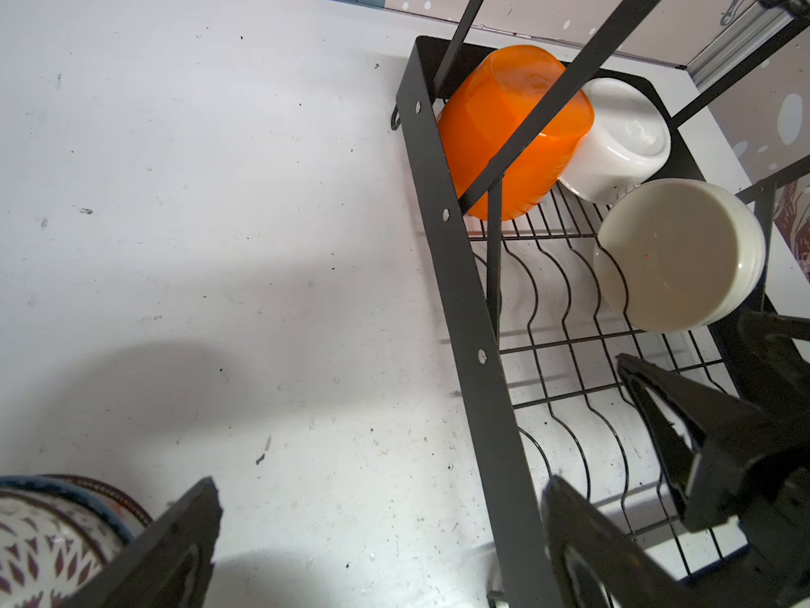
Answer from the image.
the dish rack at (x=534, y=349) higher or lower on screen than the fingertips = higher
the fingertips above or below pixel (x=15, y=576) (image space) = above
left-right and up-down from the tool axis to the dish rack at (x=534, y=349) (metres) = 0.130 right, 0.074 down
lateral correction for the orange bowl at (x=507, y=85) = right
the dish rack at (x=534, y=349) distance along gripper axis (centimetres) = 17.0
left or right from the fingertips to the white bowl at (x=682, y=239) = right
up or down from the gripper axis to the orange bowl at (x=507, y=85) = up
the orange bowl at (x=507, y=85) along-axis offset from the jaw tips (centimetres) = 21.1
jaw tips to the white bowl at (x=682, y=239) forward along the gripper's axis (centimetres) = 18.9
